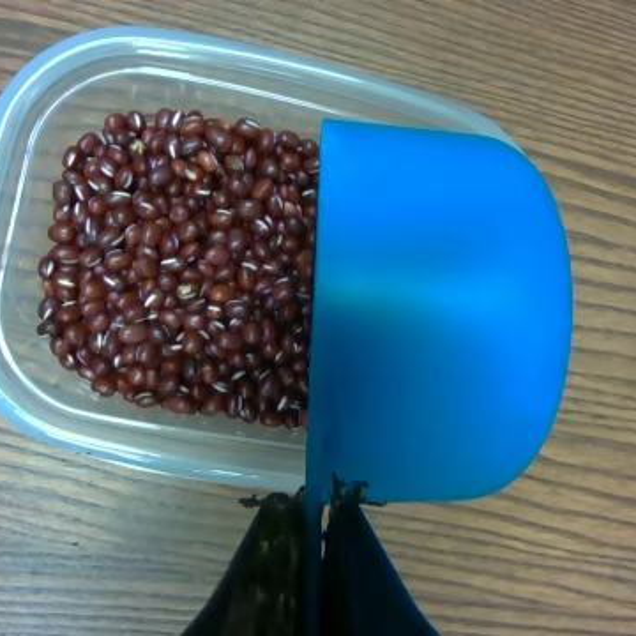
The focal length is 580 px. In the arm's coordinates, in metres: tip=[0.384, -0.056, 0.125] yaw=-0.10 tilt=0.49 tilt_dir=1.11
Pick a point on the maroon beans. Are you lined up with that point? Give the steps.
Maroon beans: pixel (181, 265)
Spot straight below the gripper: (281, 445)
Error right in the picture ≈ -0.029 m
Error up in the picture ≈ 0.051 m
Picture right, in the arm's axes = (cos(yaw), sin(yaw)) = (cos(-0.10), sin(-0.10)) = (0.995, -0.100)
Picture up, in the arm's axes = (-sin(yaw), cos(yaw)) = (0.100, 0.995)
Move = error right × picture right + error up × picture up = -0.029 × (0.995, -0.100) + 0.051 × (0.100, 0.995) = (-0.024, 0.054) m
Target = tip + move = (0.384, -0.056) + (-0.024, 0.054) = (0.360, -0.002) m
Length of the move = √((-0.024)² + 0.054²) = 0.059 m
Lined up (within 0.02 m)? 0.059 ≥ 0.02, so no
